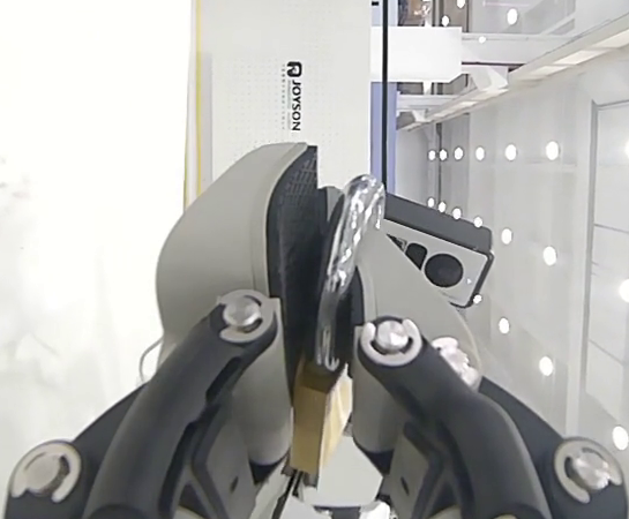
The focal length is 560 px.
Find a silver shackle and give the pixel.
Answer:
[351, 247]

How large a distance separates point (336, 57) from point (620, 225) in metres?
3.703

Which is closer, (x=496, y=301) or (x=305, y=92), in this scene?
(x=305, y=92)

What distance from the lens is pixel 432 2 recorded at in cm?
625.5

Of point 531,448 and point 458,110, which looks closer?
point 531,448

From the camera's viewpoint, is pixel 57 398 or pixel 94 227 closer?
pixel 57 398

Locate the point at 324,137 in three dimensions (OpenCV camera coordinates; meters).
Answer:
(0.060, -0.695, 3.108)

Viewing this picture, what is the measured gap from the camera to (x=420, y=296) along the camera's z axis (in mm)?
109

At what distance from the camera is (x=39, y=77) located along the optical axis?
1.088 feet

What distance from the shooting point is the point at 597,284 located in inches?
218.58

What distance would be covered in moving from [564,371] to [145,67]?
6.250 meters

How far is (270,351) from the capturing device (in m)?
0.093

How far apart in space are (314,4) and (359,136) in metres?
0.784

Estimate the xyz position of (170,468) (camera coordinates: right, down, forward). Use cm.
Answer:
(-1.9, 2.8, 7.7)

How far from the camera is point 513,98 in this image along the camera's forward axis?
6410mm

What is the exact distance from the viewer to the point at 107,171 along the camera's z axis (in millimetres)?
456

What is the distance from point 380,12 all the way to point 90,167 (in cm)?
293.9

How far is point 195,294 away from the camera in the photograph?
0.108 metres
